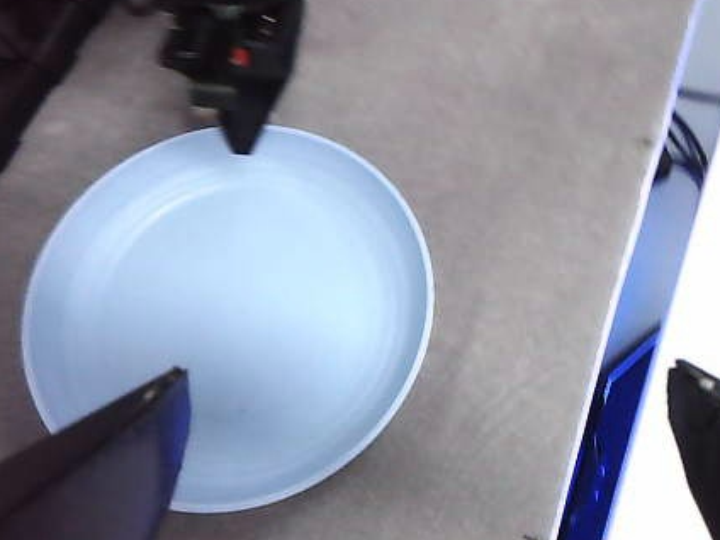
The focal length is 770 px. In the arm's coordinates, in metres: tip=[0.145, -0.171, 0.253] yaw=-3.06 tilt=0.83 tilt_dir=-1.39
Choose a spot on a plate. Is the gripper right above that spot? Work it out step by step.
Plate: pixel (269, 274)
Spot straight below the gripper: (494, 534)
Offset right in the picture ≈ -0.112 m
Offset up in the picture ≈ 0.129 m
Picture right, in the arm's axes = (cos(yaw), sin(yaw)) = (cos(-3.06), sin(-3.06)) = (-0.997, -0.082)
Picture up, in the arm's axes = (-sin(yaw), cos(yaw)) = (0.082, -0.997)
Move = offset right × picture right + offset up × picture up = -0.112 × (-0.997, -0.082) + 0.129 × (0.082, -0.997) = (0.122, -0.119) m
Goal = tip + move = (0.145, -0.171) + (0.122, -0.119) = (0.267, -0.290) m
Distance to move = √(0.122² + (-0.119)²) = 0.170 m
Lined up (within 0.02 m)? 0.170 ≥ 0.02, so no
